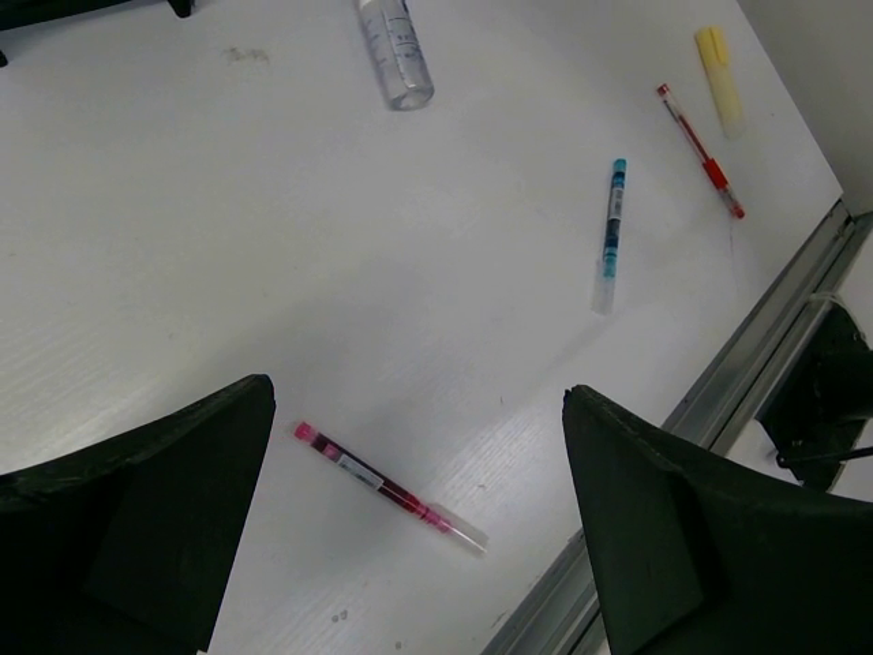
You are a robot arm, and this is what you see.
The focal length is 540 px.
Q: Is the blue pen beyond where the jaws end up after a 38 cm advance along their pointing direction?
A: no
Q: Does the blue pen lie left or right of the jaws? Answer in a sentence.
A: For alignment with the blue pen, the direction of travel is right.
